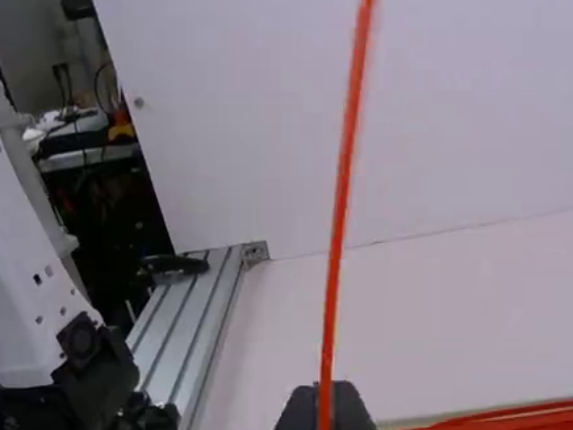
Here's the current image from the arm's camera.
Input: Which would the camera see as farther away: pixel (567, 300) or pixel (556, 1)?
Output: pixel (556, 1)
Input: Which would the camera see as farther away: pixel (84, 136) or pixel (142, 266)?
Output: pixel (84, 136)
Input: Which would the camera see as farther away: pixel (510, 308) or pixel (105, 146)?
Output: pixel (105, 146)
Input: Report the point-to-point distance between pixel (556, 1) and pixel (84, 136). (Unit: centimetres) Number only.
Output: 145.8
